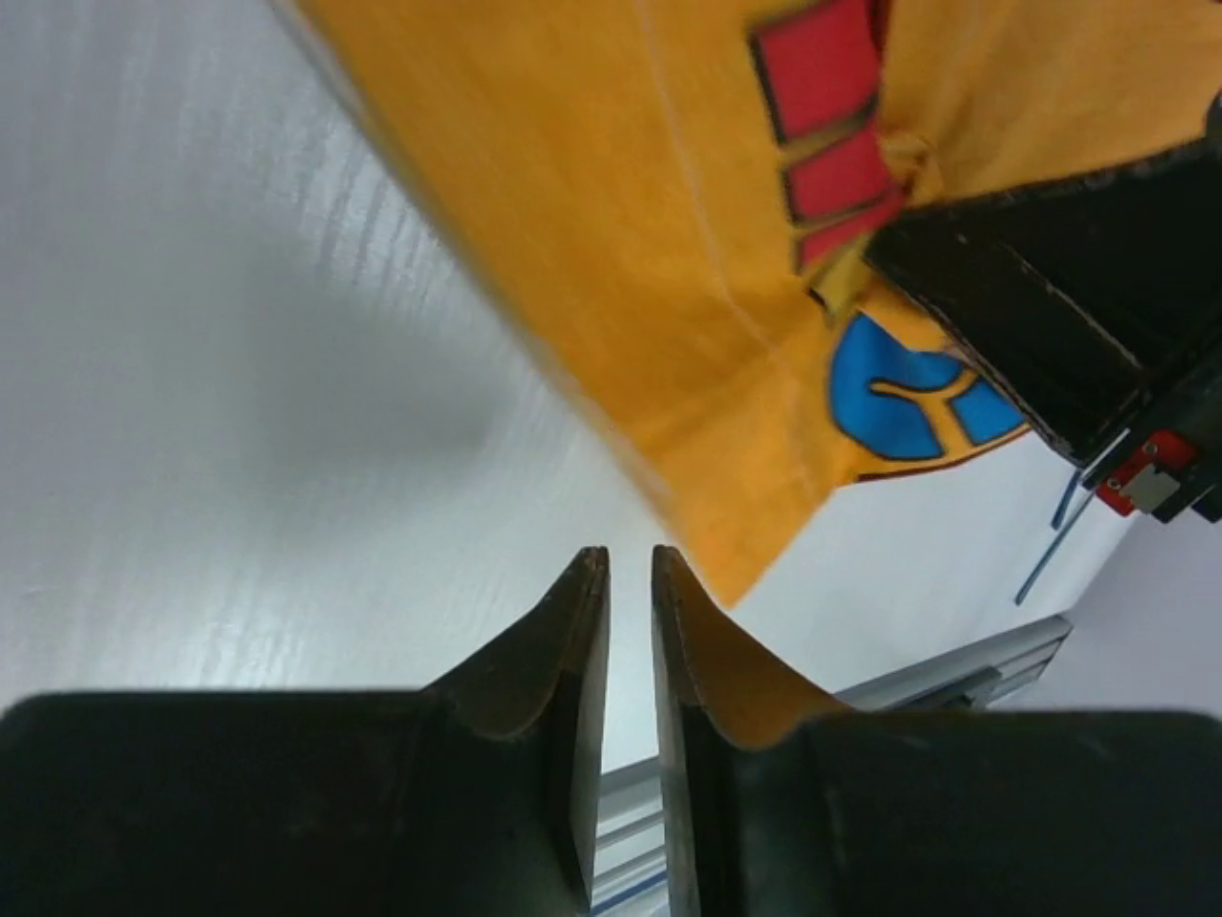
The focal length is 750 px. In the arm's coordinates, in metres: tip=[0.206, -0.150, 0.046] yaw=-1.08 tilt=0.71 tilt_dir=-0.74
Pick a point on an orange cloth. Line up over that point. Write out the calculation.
Orange cloth: at (587, 142)
Where the gripper would land: (533, 475)
Gap right in the picture ≈ 0.016 m
Gap up in the picture ≈ 0.070 m
Picture right, in the arm's axes = (cos(yaw), sin(yaw)) = (cos(-1.08), sin(-1.08)) = (0.471, -0.882)
Picture up, in the arm's axes = (-sin(yaw), cos(yaw)) = (0.882, 0.471)
Move = gap right * picture right + gap up * picture up = 0.016 * (0.471, -0.882) + 0.070 * (0.882, 0.471) = (0.069, 0.019) m
Target = tip + move = (0.206, -0.150) + (0.069, 0.019) = (0.275, -0.131) m
Length of the move = sqrt(0.069^2 + 0.019^2) = 0.072 m
Lined up before the move (within 0.02 m)? 0.072 >= 0.02, so no
